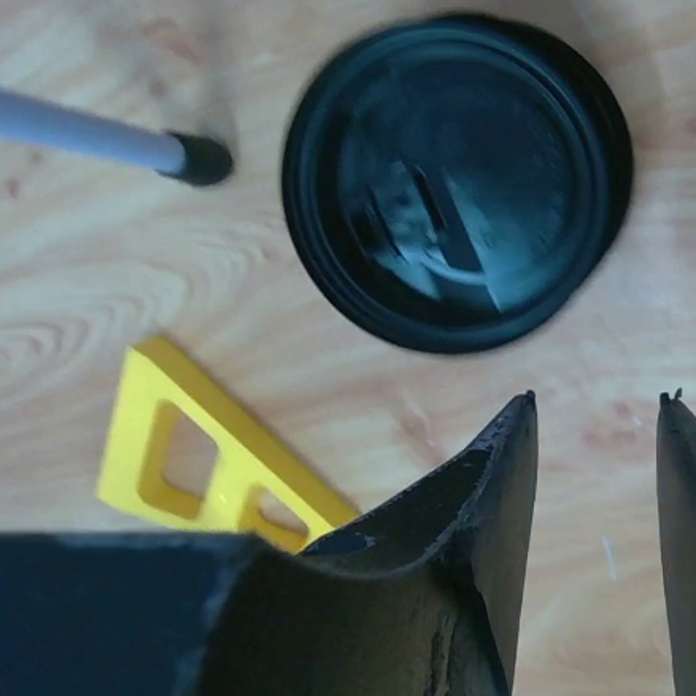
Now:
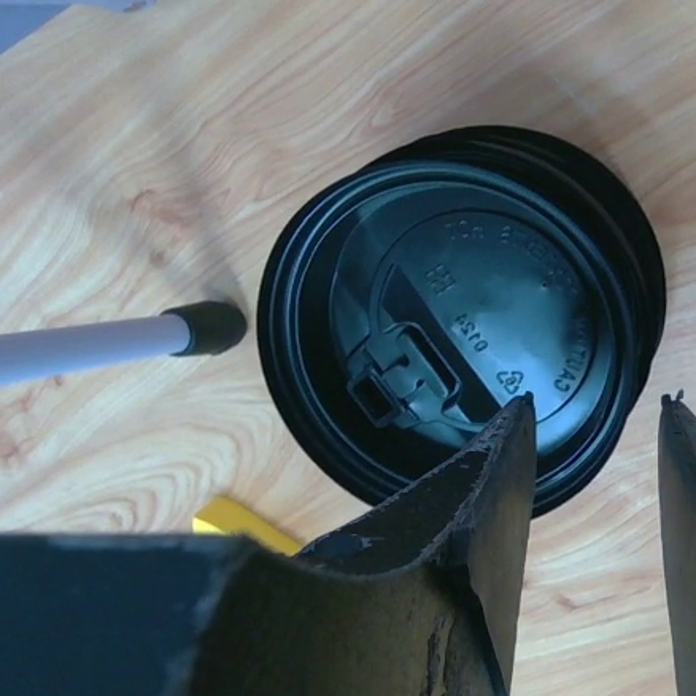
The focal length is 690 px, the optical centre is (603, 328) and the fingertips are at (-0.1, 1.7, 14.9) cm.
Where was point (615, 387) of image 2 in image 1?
[572, 265]
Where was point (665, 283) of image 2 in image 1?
[630, 197]
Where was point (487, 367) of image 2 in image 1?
[474, 222]
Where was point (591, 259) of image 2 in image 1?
[588, 151]
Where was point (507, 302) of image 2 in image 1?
[505, 171]
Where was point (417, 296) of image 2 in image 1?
[427, 149]
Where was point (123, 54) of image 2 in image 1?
out of view
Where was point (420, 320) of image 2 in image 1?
[426, 169]
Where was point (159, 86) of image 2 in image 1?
out of view
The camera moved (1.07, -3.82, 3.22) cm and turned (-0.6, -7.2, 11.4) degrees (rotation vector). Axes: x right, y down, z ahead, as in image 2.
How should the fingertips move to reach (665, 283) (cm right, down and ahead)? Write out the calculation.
Match in image 1: (630, 197)
Lens distortion: small
Without the rotation = (630, 197) rotated by (0.6, 7.2, -11.4) degrees = (690, 177)
Parallax in y = 177 − 283 = -106 px
Pixels from centre = 177 − 328 = -151 px
Depth = (focal length × move down − pixels from centre × move ahead) / parallax = (690 × (-3.82) − (-151) × 3.22) / (-106) = (-2635.8 − (-486.22)) / (-106) = -2149.58 / (-106) = 20.3 cm
Right of the camera = (x − centre x) × depth / focal length = (665 − 603) × 20.3 / 690 = 1.8 cm
Down from the camera = (y − centre y) × depth / focal length = (283 − 328) × 20.3 / 690 = -1.3 cm
Offset = (right, down, depth) − fingertips = (1.8, -1.3, 20.3) − (-0.1, 1.7, 14.9) = (1.9, -3.0, 5.4) cm
Between the fingers? no
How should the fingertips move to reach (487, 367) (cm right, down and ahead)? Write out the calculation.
Match in image 1: (474, 222)
Lens distortion: small
Without the rotation = (474, 222) rotated by (0.6, 7.2, -11.4) degrees = (543, 235)
Parallax in y = 235 − 367 = -132 px
Pixels from centre = 235 − 328 = -93 px
Depth = (focal length × move down − pixels from centre × move ahead) / parallax = (690 × (-3.82) − (-93) × 3.22) / (-132) = (-2635.8 − (-299.46)) / (-132) = -2336.34 / (-132) = 17.7 cm
Right of the camera = (x − centre x) × depth / focal length = (487 − 603) × 17.7 / 690 = -3.0 cm
Down from the camera = (y − centre y) × depth / focal length = (367 − 328) × 17.7 / 690 = 1.0 cm
Offset = (right, down, depth) − fingertips = (-3.0, 1.0, 17.7) − (-0.1, 1.7, 14.9) = (-2.9, -0.7, 2.8) cm
Between the fingers? no
